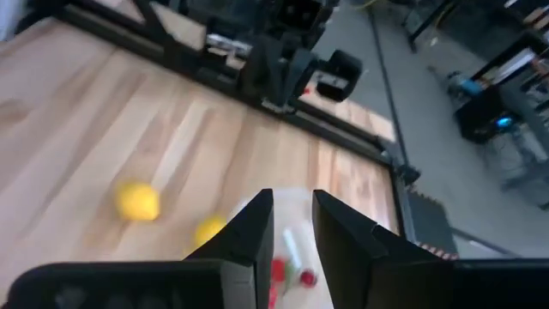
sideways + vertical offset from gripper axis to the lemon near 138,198 17 centimeters left; 11 centimeters down
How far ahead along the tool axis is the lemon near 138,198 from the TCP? 19 centimeters
